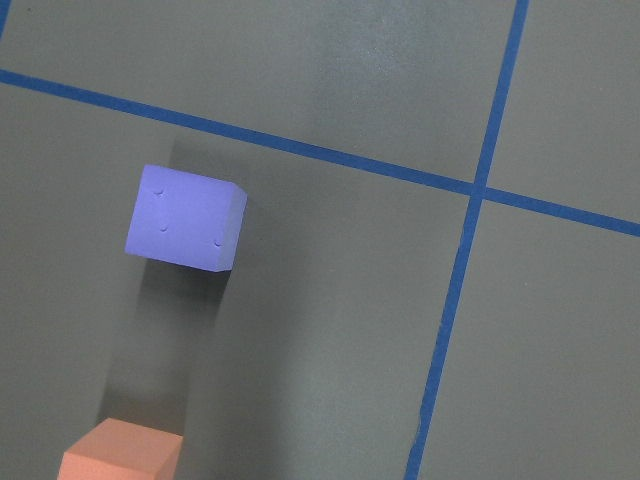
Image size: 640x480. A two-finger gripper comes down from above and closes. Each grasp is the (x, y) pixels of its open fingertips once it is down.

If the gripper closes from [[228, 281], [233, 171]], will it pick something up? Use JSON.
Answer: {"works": true}

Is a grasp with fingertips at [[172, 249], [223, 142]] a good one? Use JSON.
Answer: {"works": false, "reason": "finger_hits_object"}

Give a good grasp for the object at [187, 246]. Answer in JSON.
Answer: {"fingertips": [[163, 270], [218, 173]]}

